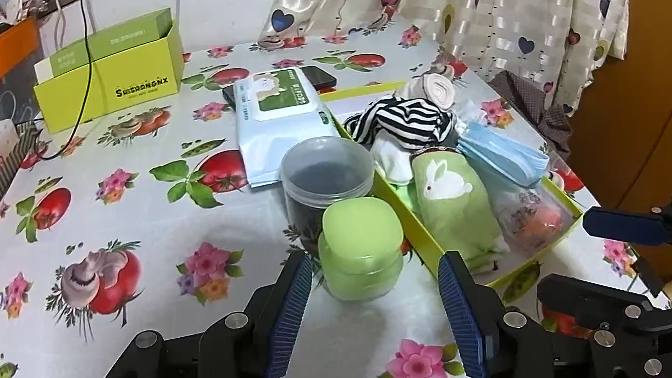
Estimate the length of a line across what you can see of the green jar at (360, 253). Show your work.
Physical span ≈ 6.8 cm
Edge pixels: (360, 198), (360, 300)
Apparent span = 300 - 198 = 102 px
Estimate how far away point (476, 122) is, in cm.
28.2
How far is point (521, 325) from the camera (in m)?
0.073
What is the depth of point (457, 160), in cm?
27.6
